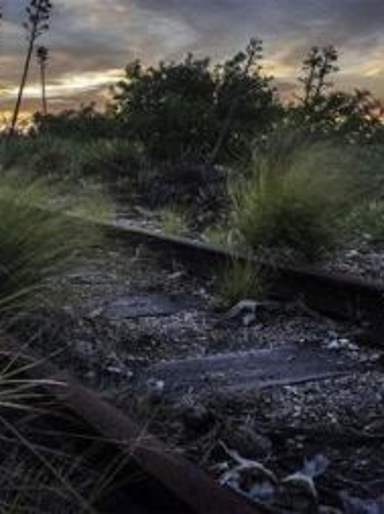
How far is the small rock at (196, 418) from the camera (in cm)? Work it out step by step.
Opposite edges: (181, 418), (214, 418)
Real size ~ 10.3 cm
Size in the image = 214 - 181 = 33 px
Focal length ~ 930 px
Depth = focal length * real size / size in the image = 930 * 10.3 / 33 = 290.3 cm
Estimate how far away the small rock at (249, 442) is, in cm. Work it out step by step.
Opposite edges: (226, 429), (270, 454)
Real size ~ 14.6 cm
Size in the image = sqrt((270 - 226)**2 + (454 - 429)**2) = 51 px
Depth = focal length * real size / size in the image = 930 * 14.6 / 51 = 266.2 cm
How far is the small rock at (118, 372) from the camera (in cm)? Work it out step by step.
Opposite edges: (104, 368), (133, 375)
Real size ~ 11.2 cm
Size in the image = sqrt((133 - 104)**2 + (375 - 368)**2) = 30 px
Depth = focal length * real size / size in the image = 930 * 11.2 / 30 = 347.2 cm
